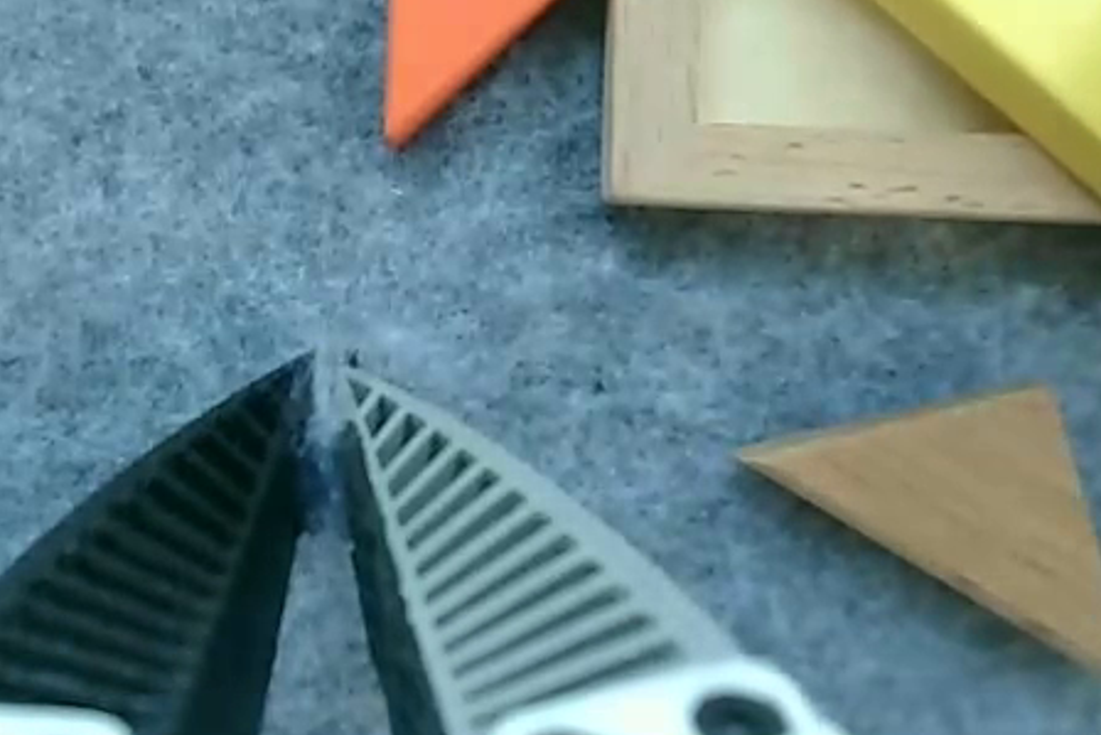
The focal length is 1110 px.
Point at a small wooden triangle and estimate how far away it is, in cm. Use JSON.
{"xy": [964, 490], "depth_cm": 11.7}
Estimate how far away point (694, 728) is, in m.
0.068
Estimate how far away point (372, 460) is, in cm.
10.3
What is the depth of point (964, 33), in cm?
11.8
